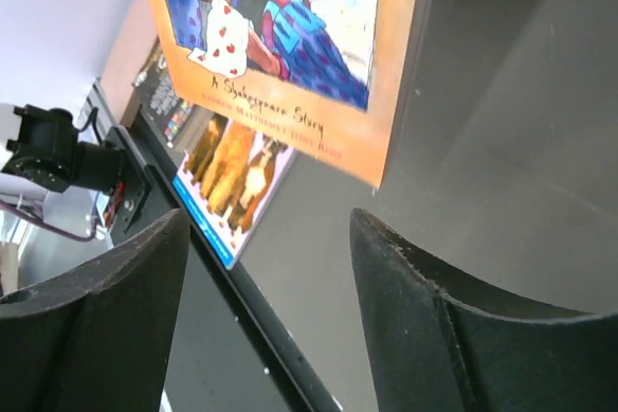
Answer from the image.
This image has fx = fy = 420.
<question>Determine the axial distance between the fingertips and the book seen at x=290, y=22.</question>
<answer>~6.4 cm</answer>
